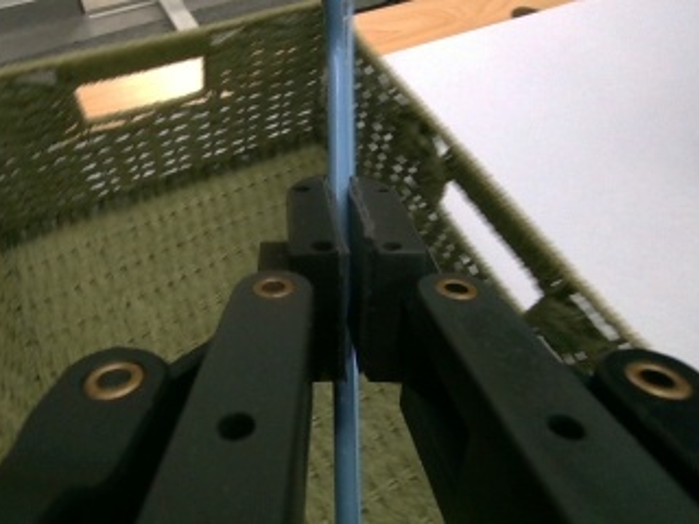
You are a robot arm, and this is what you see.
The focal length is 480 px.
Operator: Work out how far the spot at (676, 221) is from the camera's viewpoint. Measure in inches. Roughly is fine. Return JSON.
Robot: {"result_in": 16}
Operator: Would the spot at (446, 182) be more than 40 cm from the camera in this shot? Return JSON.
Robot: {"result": false}
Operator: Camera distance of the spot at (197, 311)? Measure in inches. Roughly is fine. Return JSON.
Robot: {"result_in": 12}
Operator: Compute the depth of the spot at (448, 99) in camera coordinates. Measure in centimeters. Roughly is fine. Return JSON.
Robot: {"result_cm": 45}
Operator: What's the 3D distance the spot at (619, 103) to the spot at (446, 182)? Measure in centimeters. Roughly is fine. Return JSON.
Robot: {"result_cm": 31}
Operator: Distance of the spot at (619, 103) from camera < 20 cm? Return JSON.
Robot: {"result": false}
